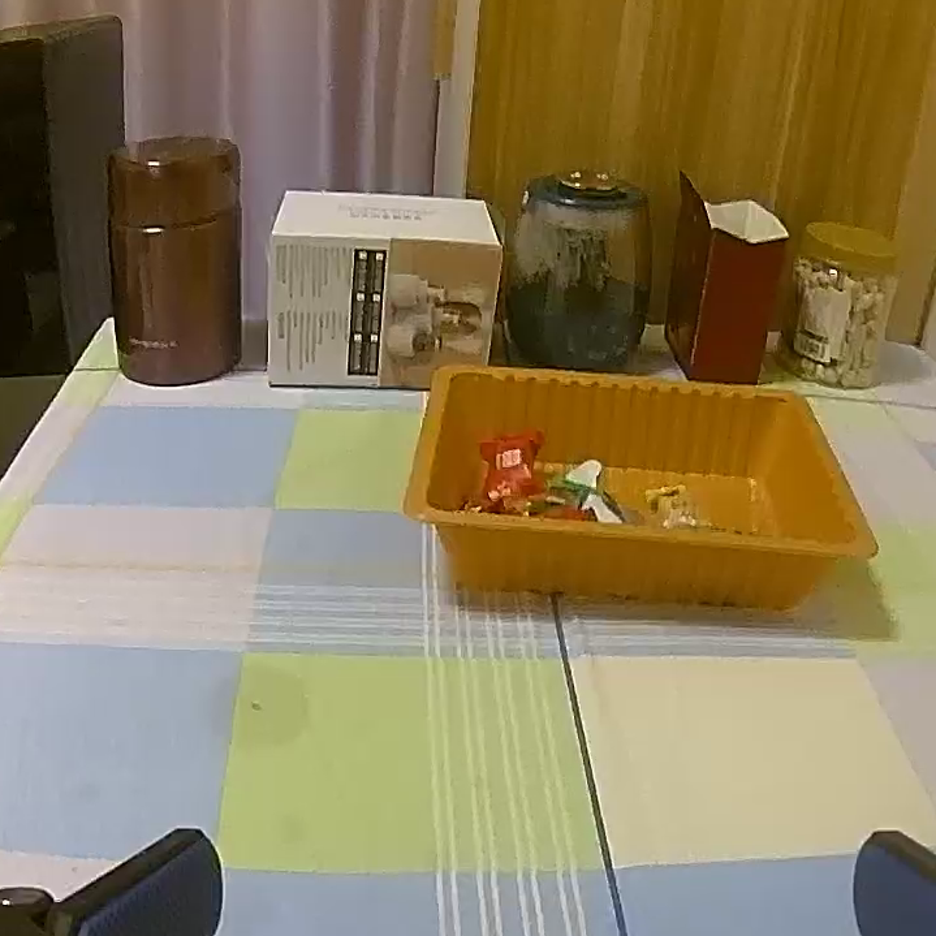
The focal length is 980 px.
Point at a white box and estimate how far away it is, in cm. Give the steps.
Pixel: (380, 287)
Edges: (268, 287), (496, 295)
Size in the image = √((496 - 268)² + (295 - 287)²) = 228 px
Physical size ≈ 18.1 cm
Distance = focal length · physical size / size in the image = 980 · 18.1 / 228 = 77.8 cm
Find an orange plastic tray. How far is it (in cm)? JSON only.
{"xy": [749, 451], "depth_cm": 71.1}
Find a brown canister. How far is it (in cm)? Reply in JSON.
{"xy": [171, 186], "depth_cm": 67.0}
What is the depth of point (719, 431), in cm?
70.5
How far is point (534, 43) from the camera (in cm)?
76.9
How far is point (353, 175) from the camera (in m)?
1.562
